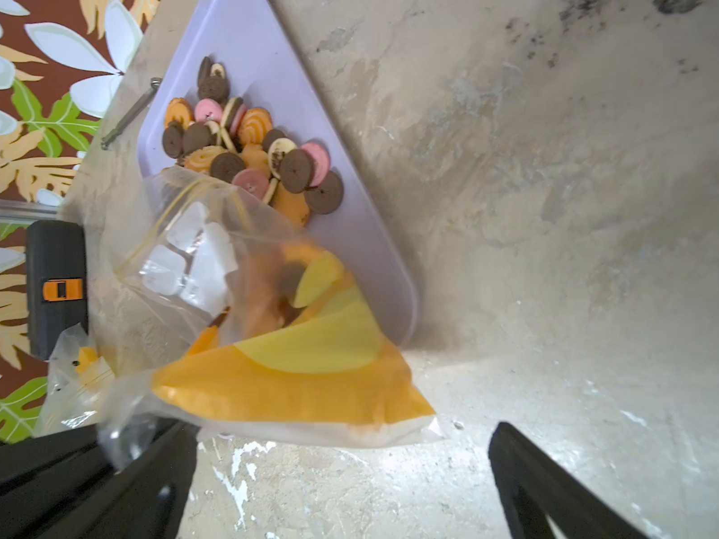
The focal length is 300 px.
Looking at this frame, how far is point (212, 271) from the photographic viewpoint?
156 millimetres

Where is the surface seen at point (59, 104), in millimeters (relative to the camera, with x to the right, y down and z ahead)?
(-531, -272, 500)

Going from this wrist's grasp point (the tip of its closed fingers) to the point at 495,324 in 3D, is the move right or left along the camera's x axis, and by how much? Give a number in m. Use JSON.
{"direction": "right", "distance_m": 0.081}

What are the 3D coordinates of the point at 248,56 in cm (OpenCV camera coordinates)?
(-10.6, -18.8, 27.9)

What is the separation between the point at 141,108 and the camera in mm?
408

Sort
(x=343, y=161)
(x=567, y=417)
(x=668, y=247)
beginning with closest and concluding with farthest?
(x=668, y=247) < (x=567, y=417) < (x=343, y=161)

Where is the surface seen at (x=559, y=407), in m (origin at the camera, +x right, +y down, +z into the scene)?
(0.101, 0.065, 0.161)

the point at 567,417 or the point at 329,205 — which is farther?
the point at 329,205

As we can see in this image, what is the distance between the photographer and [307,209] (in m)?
0.234

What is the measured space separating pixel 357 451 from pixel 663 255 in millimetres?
207

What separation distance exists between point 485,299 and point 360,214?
0.318 ft

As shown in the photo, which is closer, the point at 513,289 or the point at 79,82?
the point at 513,289

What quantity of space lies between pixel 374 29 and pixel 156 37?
362 mm

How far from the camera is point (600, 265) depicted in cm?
15.1

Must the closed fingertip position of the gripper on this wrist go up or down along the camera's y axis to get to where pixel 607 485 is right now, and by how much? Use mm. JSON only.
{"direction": "down", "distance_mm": 45}

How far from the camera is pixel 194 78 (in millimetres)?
331

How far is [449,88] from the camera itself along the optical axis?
18.5 cm

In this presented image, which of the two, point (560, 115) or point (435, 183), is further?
point (435, 183)

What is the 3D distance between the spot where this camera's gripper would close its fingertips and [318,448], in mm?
178

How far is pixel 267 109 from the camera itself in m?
0.266

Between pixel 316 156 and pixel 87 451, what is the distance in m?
0.201

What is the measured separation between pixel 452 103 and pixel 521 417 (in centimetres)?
17.1

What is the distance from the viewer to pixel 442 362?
19.2cm

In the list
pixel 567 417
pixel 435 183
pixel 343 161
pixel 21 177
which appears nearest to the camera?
pixel 567 417

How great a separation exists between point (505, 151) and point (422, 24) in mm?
96

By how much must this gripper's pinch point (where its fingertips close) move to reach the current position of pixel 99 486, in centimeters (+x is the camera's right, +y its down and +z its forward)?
(-9.6, 2.8, 1.6)

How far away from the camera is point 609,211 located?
14.9 centimetres
